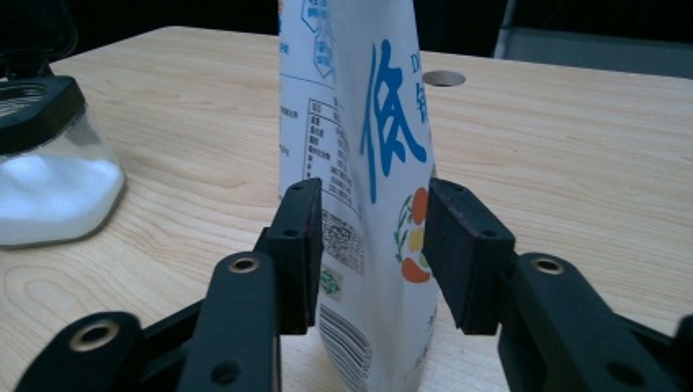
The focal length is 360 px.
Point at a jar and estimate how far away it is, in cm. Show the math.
Position in the image: (61, 172)
Endpoints: (62, 77), (62, 240)
Size in the image = 240 - 77 = 163 px
True size ≈ 10.0 cm
Depth = focal length · true size / size in the image = 360 · 10.0 / 163 = 22.1 cm
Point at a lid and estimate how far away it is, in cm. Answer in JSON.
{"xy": [41, 102], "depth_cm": 19.3}
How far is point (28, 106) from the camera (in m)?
0.188
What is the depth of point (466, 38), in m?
1.538
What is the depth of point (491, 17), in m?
1.443
